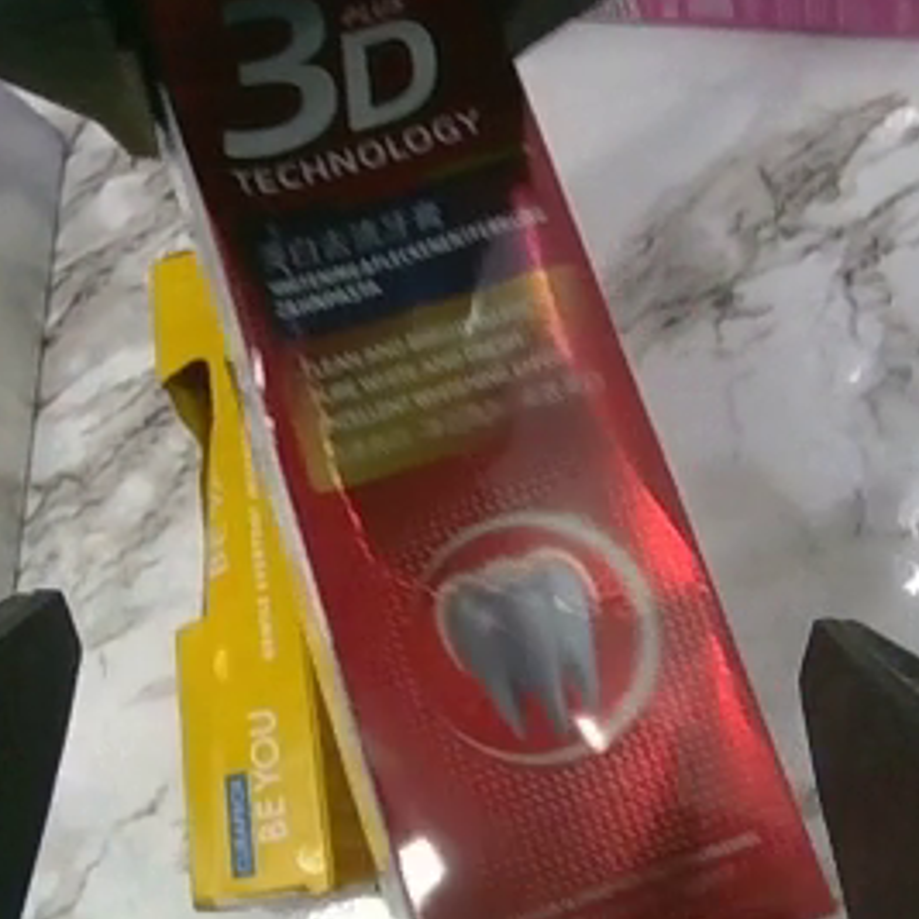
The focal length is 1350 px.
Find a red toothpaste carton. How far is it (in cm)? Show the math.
Position in the image: (576, 783)
Opposite edges: (282, 510), (632, 384)
Size in pixels = sqrt((632 - 282)^2 + (510 - 384)^2) = 372 px
True size ≈ 5.4 cm
Distance = focal length * true size / size in pixels = 1350 * 5.4 / 372 = 19.6 cm
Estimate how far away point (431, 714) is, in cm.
18.1
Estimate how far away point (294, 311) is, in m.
0.196
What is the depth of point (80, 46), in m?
0.178
